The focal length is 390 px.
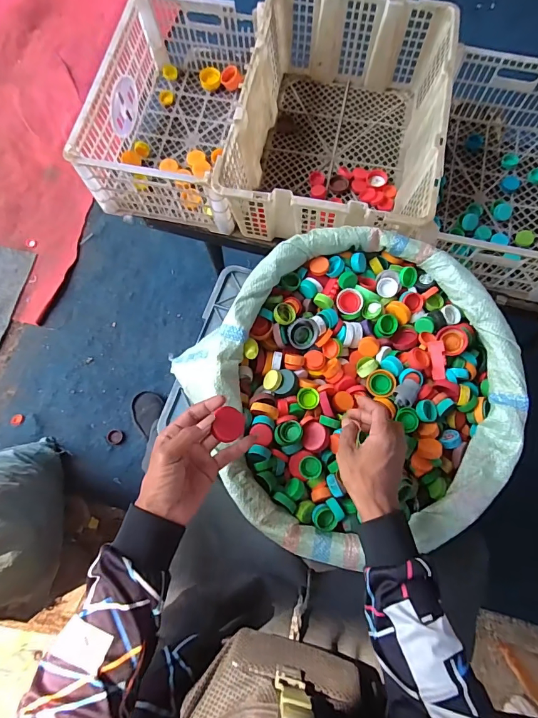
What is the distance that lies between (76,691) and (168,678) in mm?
122

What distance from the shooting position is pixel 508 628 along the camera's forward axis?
40.94 inches

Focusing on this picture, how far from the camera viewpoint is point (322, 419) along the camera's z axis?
54.6 centimetres

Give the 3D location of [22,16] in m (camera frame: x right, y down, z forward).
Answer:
(-0.947, -1.317, 1.502)

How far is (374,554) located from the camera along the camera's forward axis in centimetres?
41.9

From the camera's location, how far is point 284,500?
522 mm

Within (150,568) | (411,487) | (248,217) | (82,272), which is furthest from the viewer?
(82,272)

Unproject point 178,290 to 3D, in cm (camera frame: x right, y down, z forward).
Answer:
(-29.2, -22.5, 128.5)

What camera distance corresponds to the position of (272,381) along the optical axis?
0.572 metres

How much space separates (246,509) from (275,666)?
163 millimetres

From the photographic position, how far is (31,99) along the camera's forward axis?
1.447m

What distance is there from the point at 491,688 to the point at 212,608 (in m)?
0.965

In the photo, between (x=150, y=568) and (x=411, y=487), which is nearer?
(x=150, y=568)

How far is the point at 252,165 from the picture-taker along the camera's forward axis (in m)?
0.745

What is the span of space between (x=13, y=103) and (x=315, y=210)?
1481 mm

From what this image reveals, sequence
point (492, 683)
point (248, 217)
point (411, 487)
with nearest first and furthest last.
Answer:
point (411, 487)
point (248, 217)
point (492, 683)

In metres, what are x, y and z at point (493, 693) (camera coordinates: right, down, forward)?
(0.570, 0.846, 1.007)

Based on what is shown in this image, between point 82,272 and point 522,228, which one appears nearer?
point 522,228

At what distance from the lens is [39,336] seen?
1259 mm

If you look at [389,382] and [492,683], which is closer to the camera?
[389,382]

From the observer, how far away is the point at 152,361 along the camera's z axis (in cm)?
124.6

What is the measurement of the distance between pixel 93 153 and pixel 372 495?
0.750 metres

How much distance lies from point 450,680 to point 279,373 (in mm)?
371
